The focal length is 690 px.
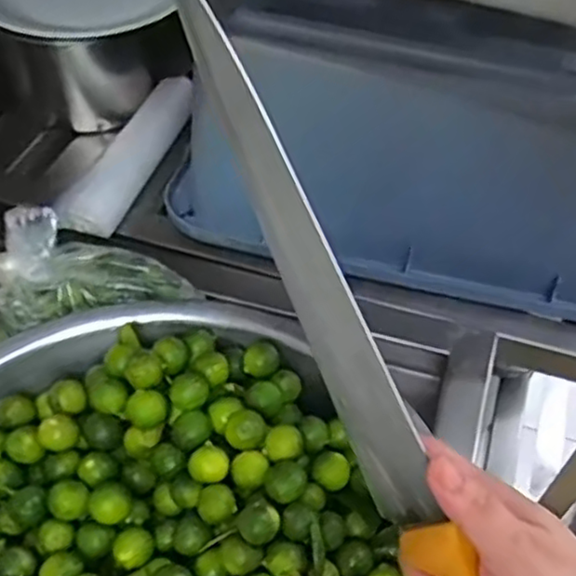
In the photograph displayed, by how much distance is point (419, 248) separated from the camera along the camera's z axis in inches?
24.95

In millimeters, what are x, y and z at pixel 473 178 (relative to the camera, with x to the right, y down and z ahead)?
(158, -92, 584)

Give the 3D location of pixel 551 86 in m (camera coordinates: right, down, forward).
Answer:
(0.205, -0.155, 0.535)

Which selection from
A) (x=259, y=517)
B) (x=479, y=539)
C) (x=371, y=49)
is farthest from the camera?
(x=371, y=49)

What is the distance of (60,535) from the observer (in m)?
0.434

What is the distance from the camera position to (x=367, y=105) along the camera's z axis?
1.907 feet

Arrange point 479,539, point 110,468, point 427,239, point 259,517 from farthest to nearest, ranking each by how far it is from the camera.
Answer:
1. point 427,239
2. point 110,468
3. point 259,517
4. point 479,539

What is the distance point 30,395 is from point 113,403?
79 mm

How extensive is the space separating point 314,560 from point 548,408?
2.037ft

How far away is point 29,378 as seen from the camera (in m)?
0.497

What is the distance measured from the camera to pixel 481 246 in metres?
0.619

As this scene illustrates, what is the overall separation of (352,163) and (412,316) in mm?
146

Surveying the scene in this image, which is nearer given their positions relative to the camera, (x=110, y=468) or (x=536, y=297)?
(x=110, y=468)

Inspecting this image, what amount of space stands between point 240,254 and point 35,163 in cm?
25.7

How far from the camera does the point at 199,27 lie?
0.835ft

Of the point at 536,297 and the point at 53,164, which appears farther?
the point at 53,164

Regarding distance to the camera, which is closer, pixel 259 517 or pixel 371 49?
pixel 259 517

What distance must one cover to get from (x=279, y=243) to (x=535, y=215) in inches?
15.37

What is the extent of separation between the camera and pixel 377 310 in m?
0.640

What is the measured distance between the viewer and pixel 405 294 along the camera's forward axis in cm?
64.8

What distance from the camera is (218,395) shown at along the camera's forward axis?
463mm

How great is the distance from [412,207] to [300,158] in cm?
10.8

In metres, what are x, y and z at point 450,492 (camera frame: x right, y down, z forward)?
(0.063, 0.079, 0.254)
